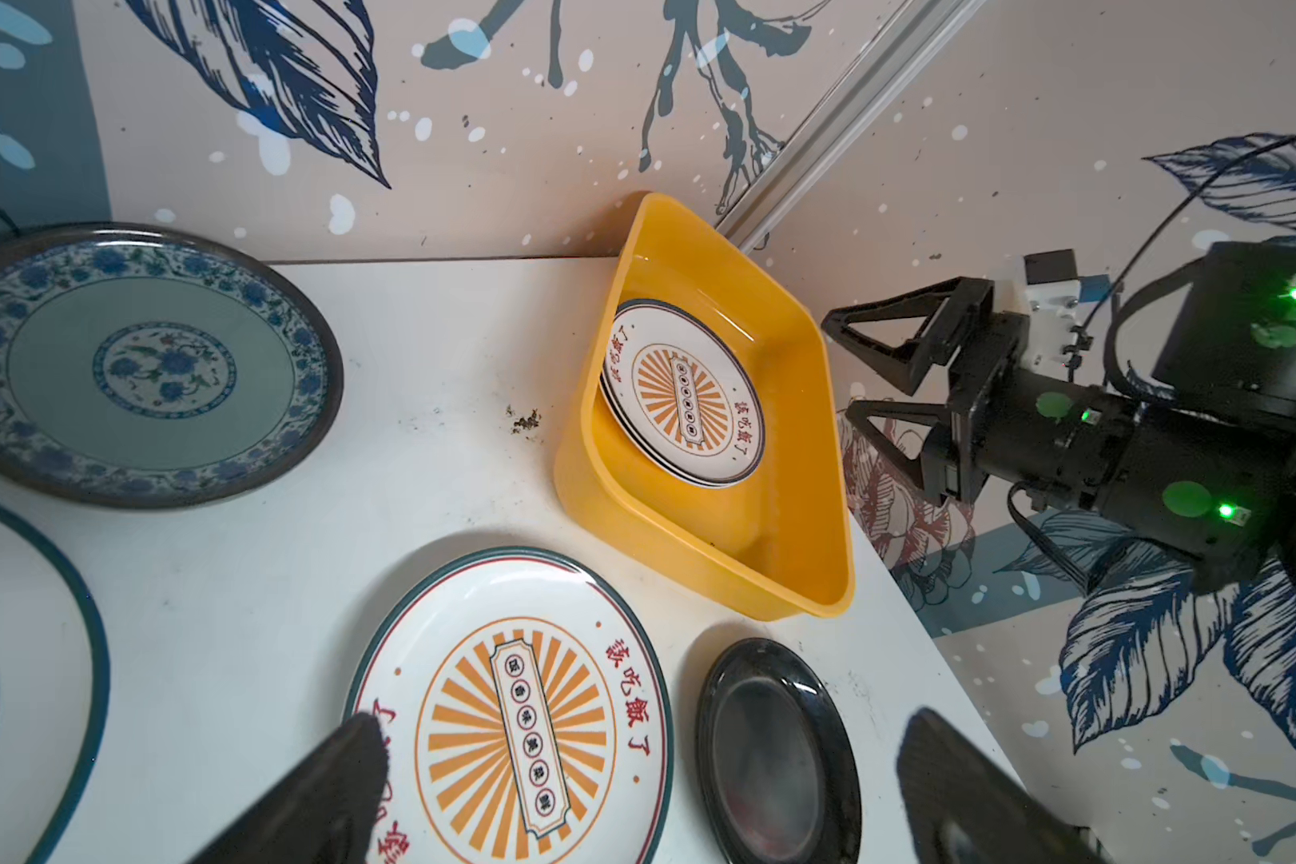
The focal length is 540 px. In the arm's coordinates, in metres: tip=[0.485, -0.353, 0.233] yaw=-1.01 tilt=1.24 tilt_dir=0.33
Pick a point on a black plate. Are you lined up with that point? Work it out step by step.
Black plate: pixel (773, 747)
Going straight down, the gripper lands at: (351, 844)
Offset right in the image ≈ 0.256 m
Offset up in the image ≈ 0.060 m
Image right, in the arm's axes = (cos(yaw), sin(yaw)) = (cos(-1.01), sin(-1.01)) = (0.532, -0.847)
Image up, in the arm's axes = (-sin(yaw), cos(yaw)) = (0.847, 0.532)
Move = offset right × image right + offset up × image up = 0.256 × (0.532, -0.847) + 0.060 × (0.847, 0.532) = (0.187, -0.185) m
Target = tip + move = (0.485, -0.353) + (0.187, -0.185) = (0.672, -0.538) m
Distance to move = √(0.187² + (-0.185)²) = 0.263 m
Lined up (within 0.02 m)? 0.263 ≥ 0.02, so no
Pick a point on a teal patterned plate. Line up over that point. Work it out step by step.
Teal patterned plate: pixel (129, 364)
Going straight down, the gripper lands at: (351, 844)
Offset right in the image ≈ -0.160 m
Offset up in the image ≈ 0.169 m
Image right, in the arm's axes = (cos(yaw), sin(yaw)) = (cos(-1.01), sin(-1.01)) = (0.532, -0.847)
Image up, in the arm's axes = (-sin(yaw), cos(yaw)) = (0.847, 0.532)
Move = offset right × image right + offset up × image up = -0.160 × (0.532, -0.847) + 0.169 × (0.847, 0.532) = (0.058, 0.225) m
Target = tip + move = (0.485, -0.353) + (0.058, 0.225) = (0.543, -0.128) m
Distance to move = √(0.058² + 0.225²) = 0.232 m
Lined up to begin with (within 0.02 m)? 0.232 ≥ 0.02, so no
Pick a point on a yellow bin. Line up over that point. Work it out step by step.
Yellow bin: pixel (752, 541)
Going straight down, the gripper lands at: (351, 844)
Offset right in the image ≈ 0.258 m
Offset up in the image ≈ 0.209 m
Image right, in the arm's axes = (cos(yaw), sin(yaw)) = (cos(-1.01), sin(-1.01)) = (0.532, -0.847)
Image up, in the arm's axes = (-sin(yaw), cos(yaw)) = (0.847, 0.532)
Move = offset right × image right + offset up × image up = 0.258 × (0.532, -0.847) + 0.209 × (0.847, 0.532) = (0.314, -0.107) m
Target = tip + move = (0.485, -0.353) + (0.314, -0.107) = (0.799, -0.460) m
Distance to move = √(0.314² + (-0.107)²) = 0.332 m
Lined up to begin with (within 0.02 m)? 0.332 ≥ 0.02, so no
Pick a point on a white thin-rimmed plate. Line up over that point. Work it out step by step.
White thin-rimmed plate: pixel (507, 677)
Going straight down, the gripper lands at: (351, 844)
Offset right in the image ≈ 0.057 m
Offset up in the image ≈ 0.073 m
Image right, in the arm's axes = (cos(yaw), sin(yaw)) = (cos(-1.01), sin(-1.01)) = (0.532, -0.847)
Image up, in the arm's axes = (-sin(yaw), cos(yaw)) = (0.847, 0.532)
Move = offset right × image right + offset up × image up = 0.057 × (0.532, -0.847) + 0.073 × (0.847, 0.532) = (0.092, -0.009) m
Target = tip + move = (0.485, -0.353) + (0.092, -0.009) = (0.577, -0.362) m
Distance to move = √(0.092² + (-0.009)²) = 0.092 m
Lined up to begin with (within 0.02 m)? 0.092 ≥ 0.02, so no
